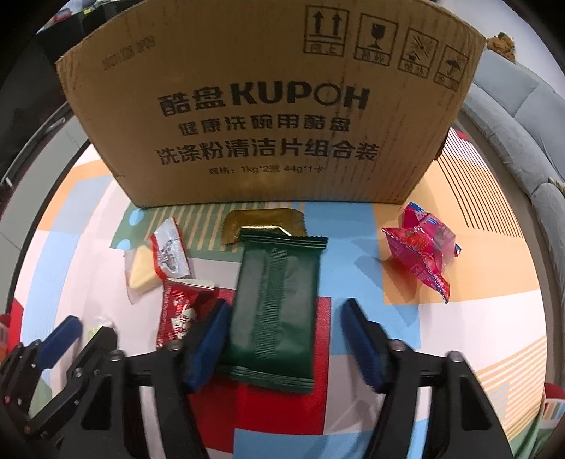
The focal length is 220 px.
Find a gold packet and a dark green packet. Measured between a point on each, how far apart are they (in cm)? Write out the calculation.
Gold packet: at (285, 220), depth ≈ 14.4 cm
Dark green packet: at (269, 349), depth ≈ 10.4 cm
Gap across the image ≈ 7.1 cm
Depth gap = 14.4 − 10.4 = 4.0 cm
Total distance = √(gap across the image² + depth gap²) = √(7.1² + 4.0²) = 8.1 cm
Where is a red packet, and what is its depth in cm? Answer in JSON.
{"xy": [189, 300], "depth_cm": 10.7}
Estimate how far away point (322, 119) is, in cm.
9.6
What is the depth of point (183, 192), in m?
0.144
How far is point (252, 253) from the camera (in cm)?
12.9
